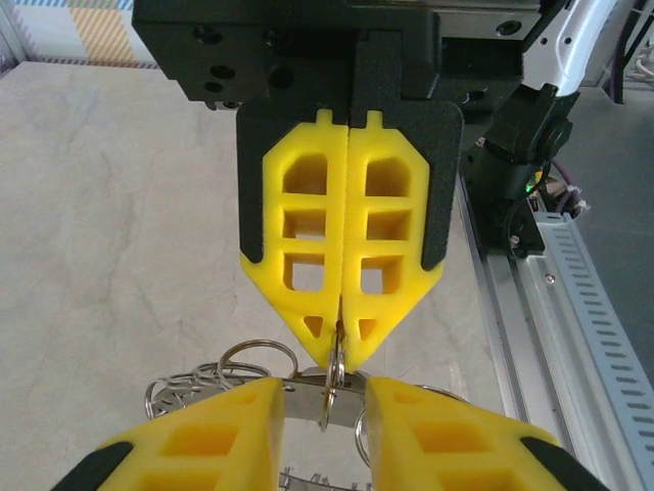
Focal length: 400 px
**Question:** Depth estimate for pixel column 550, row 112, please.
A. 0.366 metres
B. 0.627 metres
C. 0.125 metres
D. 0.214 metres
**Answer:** A. 0.366 metres

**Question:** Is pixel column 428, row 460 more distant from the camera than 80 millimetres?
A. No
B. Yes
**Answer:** A. No

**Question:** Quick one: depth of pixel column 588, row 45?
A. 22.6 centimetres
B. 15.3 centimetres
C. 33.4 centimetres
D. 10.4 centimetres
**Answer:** C. 33.4 centimetres

